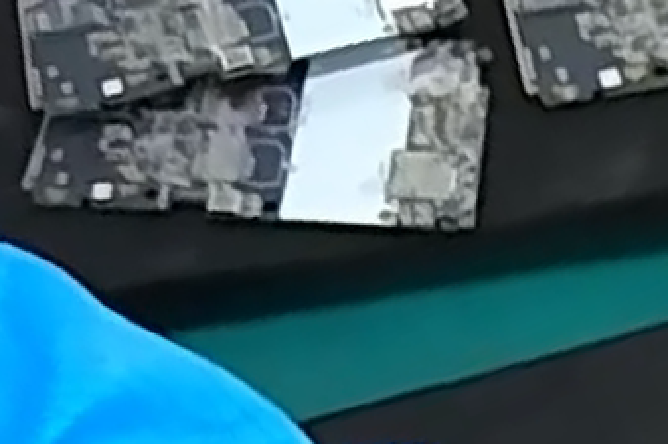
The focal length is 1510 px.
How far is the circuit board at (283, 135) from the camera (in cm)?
43.6
